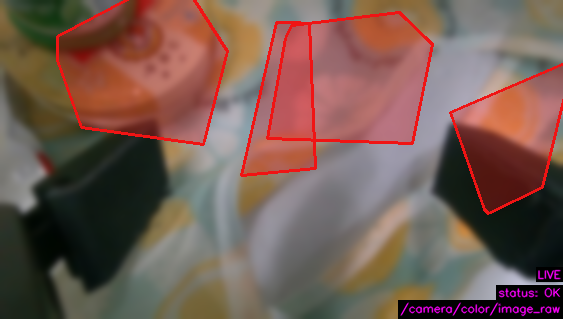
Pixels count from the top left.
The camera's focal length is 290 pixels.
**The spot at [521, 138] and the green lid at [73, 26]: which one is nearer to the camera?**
green lid at [73, 26]

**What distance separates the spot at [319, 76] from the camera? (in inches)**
5.2

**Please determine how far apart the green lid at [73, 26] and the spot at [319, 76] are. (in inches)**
3.6

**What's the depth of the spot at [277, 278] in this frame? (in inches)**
4.1

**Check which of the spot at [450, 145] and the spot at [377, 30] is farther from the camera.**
spot at [377, 30]

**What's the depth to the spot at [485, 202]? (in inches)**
2.8

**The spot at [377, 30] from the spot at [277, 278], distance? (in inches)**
4.9

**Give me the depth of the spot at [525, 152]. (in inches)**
2.7

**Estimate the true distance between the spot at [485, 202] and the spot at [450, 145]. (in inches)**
0.7

